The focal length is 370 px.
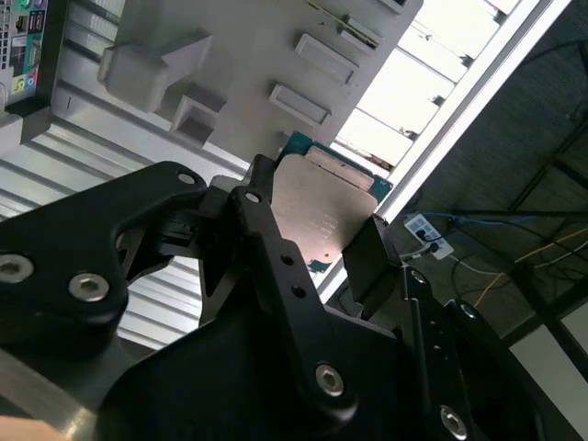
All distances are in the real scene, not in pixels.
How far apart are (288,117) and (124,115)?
0.542ft

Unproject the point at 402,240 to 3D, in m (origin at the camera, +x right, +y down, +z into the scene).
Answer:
(0.431, 0.088, 1.424)

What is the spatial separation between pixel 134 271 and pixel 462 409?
8.6 centimetres

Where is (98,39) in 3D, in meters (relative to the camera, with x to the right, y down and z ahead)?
(-0.176, -0.162, 0.327)

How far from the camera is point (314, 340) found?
0.228 ft

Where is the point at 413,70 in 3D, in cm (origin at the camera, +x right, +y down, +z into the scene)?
(11.1, -13.5, 33.2)

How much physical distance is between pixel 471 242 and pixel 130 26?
1.353 m

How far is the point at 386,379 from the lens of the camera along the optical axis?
7.9 centimetres

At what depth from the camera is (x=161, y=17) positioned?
0.311 metres

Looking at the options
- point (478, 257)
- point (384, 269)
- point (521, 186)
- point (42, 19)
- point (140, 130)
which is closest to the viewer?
point (384, 269)

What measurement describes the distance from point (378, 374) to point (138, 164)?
377mm

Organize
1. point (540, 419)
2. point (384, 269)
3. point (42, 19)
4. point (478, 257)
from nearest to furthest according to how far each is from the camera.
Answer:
point (540, 419) → point (384, 269) → point (42, 19) → point (478, 257)

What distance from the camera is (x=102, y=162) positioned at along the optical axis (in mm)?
391

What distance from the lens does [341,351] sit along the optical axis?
0.231 ft

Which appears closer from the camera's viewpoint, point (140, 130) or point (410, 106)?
point (410, 106)

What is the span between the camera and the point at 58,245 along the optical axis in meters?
0.067

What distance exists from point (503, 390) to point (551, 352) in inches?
72.27

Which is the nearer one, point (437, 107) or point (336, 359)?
point (336, 359)

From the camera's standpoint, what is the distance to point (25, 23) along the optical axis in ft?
0.935

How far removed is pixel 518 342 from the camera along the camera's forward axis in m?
1.665

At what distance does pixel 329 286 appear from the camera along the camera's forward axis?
471 millimetres

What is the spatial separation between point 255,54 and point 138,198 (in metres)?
0.274
